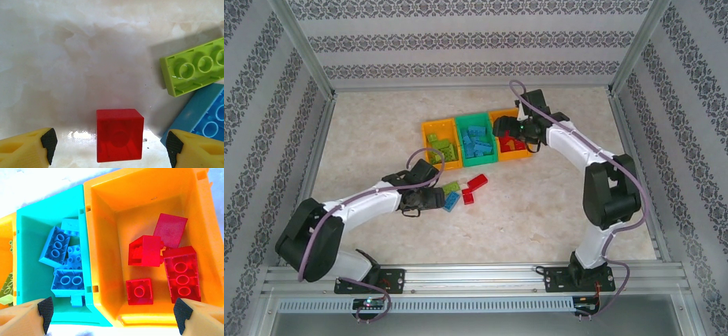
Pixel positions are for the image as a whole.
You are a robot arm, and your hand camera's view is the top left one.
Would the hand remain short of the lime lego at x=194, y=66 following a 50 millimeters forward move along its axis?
no

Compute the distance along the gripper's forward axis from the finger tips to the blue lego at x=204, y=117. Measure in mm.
13

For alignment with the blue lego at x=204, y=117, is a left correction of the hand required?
no

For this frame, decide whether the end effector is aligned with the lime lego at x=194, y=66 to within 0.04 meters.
no

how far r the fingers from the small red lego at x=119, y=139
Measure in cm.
0.8

